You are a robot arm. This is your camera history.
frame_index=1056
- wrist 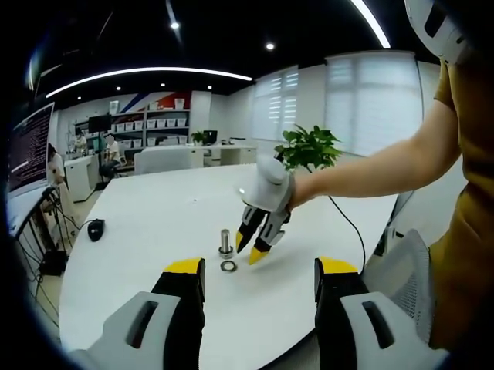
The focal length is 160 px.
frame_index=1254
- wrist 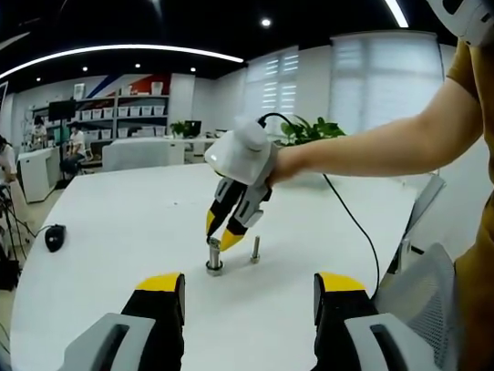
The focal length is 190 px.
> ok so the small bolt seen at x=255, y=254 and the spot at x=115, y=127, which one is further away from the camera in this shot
the spot at x=115, y=127
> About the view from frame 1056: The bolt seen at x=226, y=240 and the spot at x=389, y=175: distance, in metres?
roughly 0.34 m
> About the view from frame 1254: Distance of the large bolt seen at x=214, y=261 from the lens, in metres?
roughly 0.32 m
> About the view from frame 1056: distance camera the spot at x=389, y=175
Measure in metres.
roughly 0.20 m
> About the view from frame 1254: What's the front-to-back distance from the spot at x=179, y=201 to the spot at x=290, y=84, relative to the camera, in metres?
roughly 2.33 m
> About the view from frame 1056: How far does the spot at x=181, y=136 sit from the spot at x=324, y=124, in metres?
roughly 3.48 m
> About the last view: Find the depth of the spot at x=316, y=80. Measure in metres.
roughly 2.50 m
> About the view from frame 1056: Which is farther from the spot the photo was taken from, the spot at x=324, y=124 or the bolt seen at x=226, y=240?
the spot at x=324, y=124
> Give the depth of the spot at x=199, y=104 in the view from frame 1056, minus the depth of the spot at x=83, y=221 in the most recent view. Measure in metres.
3.66 m
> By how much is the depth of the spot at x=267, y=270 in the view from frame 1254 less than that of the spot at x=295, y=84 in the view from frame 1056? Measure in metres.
2.40 m
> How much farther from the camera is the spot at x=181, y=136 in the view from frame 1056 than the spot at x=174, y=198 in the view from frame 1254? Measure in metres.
3.25 m
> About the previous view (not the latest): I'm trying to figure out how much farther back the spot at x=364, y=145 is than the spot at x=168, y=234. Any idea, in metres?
roughly 1.49 m
